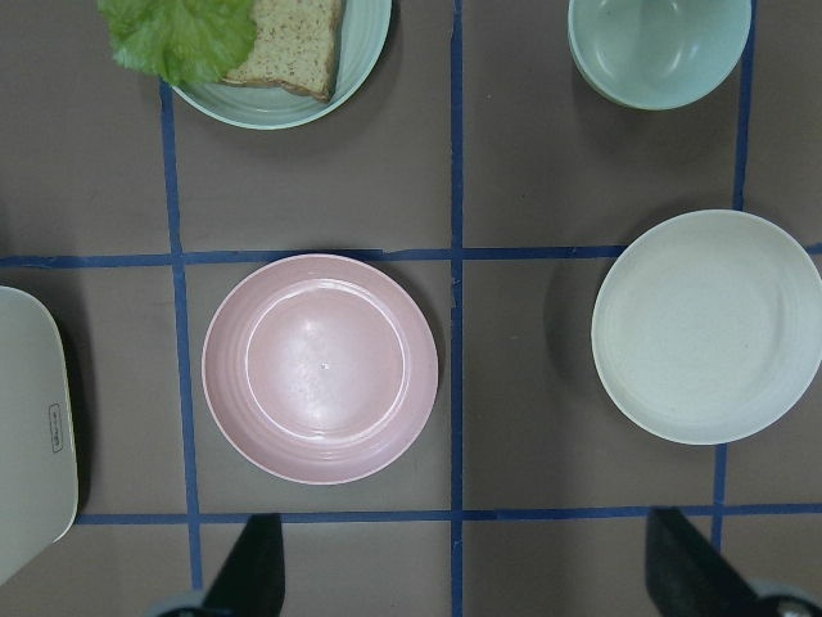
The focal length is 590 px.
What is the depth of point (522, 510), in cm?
55.3
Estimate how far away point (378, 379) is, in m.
0.534
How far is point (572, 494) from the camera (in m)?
0.551
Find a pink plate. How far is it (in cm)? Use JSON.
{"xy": [321, 352], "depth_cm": 53.2}
